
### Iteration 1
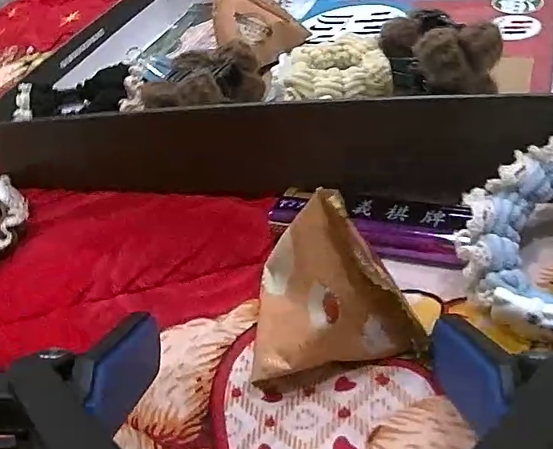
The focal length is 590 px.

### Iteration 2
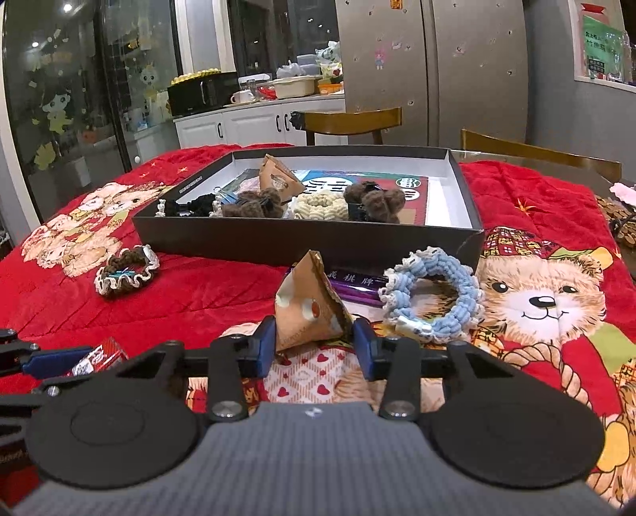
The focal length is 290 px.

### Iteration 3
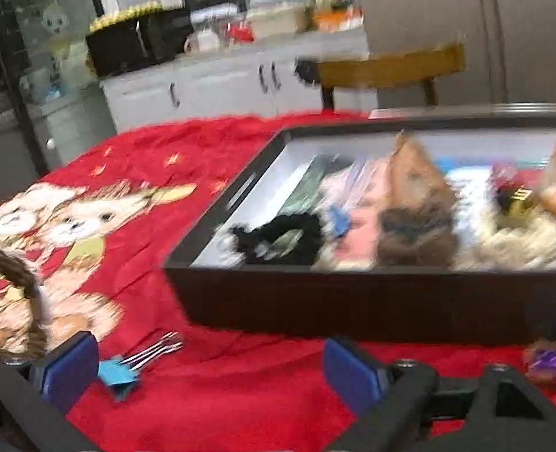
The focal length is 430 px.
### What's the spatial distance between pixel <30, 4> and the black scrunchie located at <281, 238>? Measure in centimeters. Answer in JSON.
{"result_cm": 222.8}

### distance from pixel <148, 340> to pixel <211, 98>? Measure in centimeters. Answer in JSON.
{"result_cm": 185.3}

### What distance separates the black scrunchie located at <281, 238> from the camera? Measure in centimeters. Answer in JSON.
{"result_cm": 26.3}

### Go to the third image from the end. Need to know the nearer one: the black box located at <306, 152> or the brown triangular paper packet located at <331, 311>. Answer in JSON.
{"result": "brown triangular paper packet"}

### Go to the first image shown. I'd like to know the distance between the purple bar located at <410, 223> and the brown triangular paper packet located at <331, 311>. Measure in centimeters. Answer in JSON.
{"result_cm": 6.4}

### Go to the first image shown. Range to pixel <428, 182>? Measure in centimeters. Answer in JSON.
{"result_cm": 20.5}

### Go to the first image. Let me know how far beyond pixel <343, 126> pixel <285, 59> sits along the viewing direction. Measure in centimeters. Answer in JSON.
{"result_cm": 7.7}

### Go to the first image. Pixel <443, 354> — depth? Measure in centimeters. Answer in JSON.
{"result_cm": 12.0}

